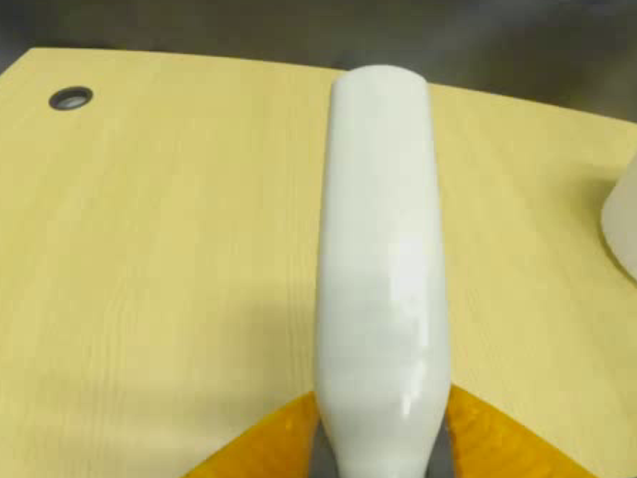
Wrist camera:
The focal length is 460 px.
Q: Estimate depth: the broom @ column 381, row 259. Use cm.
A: approx. 12.3cm
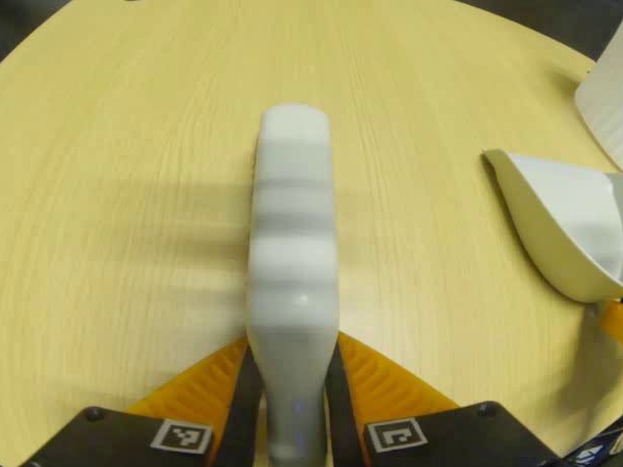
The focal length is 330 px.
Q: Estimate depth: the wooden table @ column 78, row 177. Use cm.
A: approx. 18.3cm
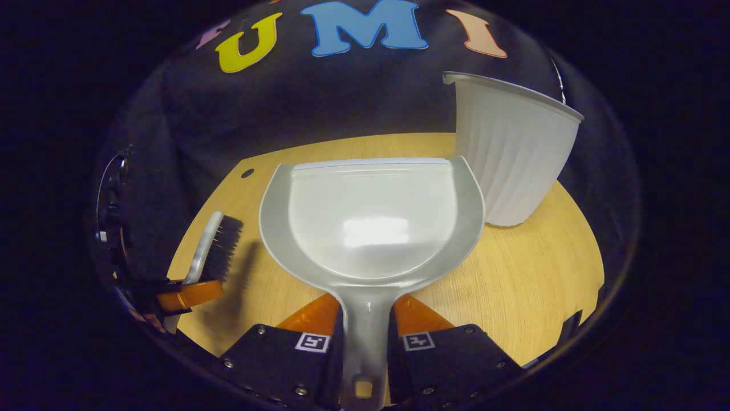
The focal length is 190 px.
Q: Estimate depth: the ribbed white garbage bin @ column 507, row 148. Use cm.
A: approx. 13.6cm
